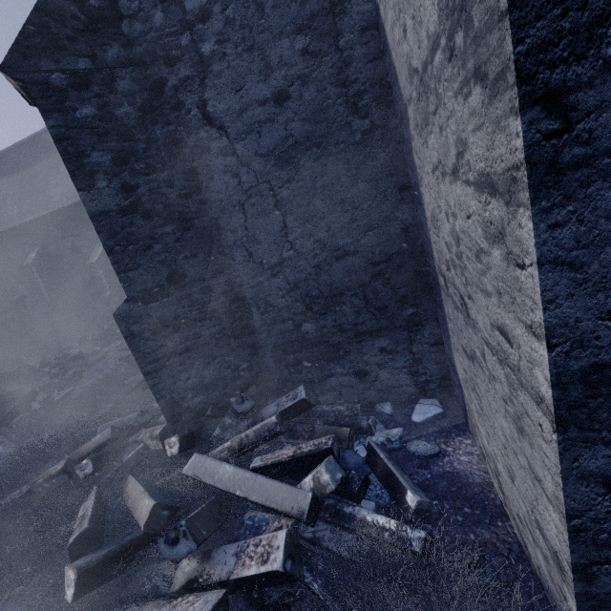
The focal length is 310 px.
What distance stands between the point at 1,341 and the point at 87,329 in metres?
5.53

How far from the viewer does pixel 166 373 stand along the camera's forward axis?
3809mm

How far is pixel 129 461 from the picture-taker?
12.9 feet

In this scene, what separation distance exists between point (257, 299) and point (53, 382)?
382 inches

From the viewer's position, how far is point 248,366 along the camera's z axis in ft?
14.0

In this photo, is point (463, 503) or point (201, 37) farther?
point (201, 37)

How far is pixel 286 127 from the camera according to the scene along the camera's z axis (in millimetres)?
3340

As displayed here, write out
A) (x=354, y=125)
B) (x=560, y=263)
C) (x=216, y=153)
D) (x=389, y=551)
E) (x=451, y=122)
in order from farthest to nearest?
(x=216, y=153)
(x=354, y=125)
(x=389, y=551)
(x=451, y=122)
(x=560, y=263)

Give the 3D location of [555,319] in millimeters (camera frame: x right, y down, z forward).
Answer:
(878, 49, 1074)

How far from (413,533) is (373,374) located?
1.89 meters

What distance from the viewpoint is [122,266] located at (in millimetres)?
3494

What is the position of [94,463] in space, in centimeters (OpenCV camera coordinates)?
(-275, 206, 399)

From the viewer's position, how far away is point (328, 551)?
2.38m

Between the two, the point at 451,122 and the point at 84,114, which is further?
the point at 84,114

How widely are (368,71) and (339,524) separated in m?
4.20

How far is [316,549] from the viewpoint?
7.70 feet

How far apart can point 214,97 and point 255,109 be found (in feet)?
1.60

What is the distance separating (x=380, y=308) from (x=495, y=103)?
279 cm

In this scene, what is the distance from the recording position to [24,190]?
1855 cm

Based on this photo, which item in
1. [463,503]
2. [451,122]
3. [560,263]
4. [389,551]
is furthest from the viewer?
[463,503]

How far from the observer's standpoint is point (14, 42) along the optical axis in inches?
114

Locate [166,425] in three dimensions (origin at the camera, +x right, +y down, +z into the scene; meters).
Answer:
(-1.80, 1.55, 3.96)

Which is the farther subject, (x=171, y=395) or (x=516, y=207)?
(x=171, y=395)
